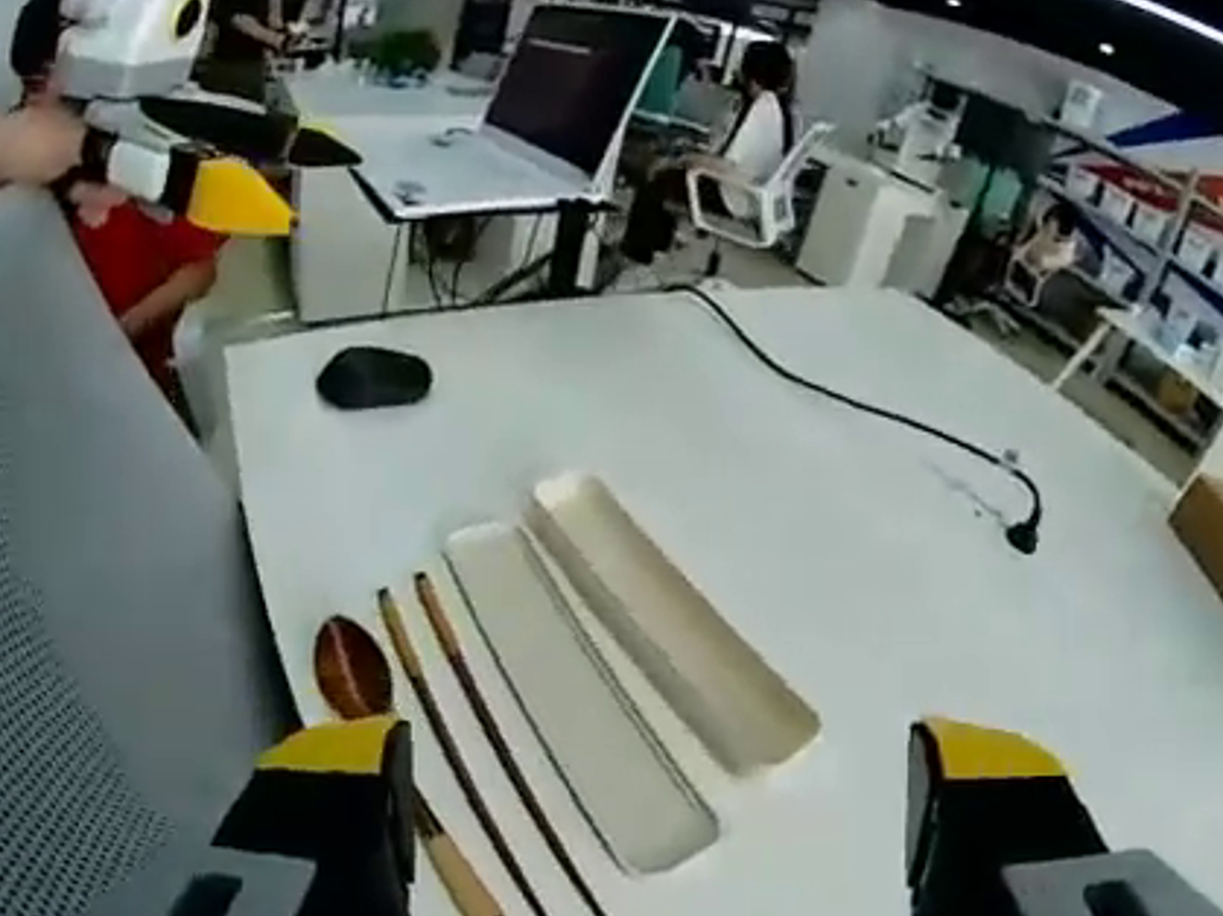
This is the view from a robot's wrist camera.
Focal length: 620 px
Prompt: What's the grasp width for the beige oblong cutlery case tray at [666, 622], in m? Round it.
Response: Approx. 0.06 m.

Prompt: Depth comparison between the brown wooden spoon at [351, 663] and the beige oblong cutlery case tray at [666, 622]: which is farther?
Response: The beige oblong cutlery case tray.

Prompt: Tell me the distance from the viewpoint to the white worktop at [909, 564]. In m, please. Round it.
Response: Approx. 0.48 m.

